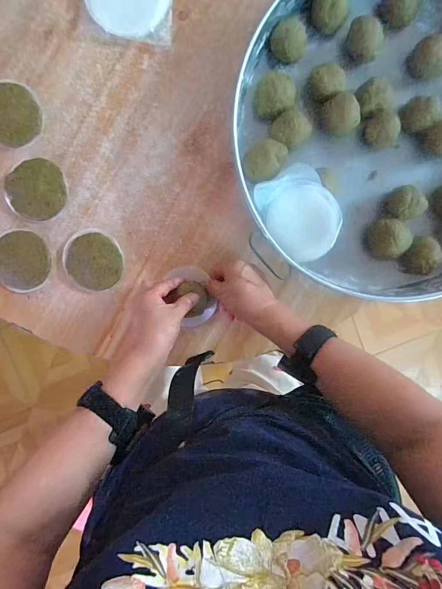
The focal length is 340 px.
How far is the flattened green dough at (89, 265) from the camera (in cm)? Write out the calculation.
Opposite edges: (63, 261), (123, 261)
Physical span ≈ 8.7 cm
Span in the image = 123 - 63 = 60 px
Depth = focal length * physical span / span in the image = 340 * 8.7 / 60 = 49.3 cm
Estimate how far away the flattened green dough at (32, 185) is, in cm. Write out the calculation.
Opposite edges: (36, 157), (36, 221)
Physical span ≈ 9.0 cm
Span in the image = 221 - 157 = 64 px
Depth = focal length * physical span / span in the image = 340 * 9.0 / 64 = 47.8 cm
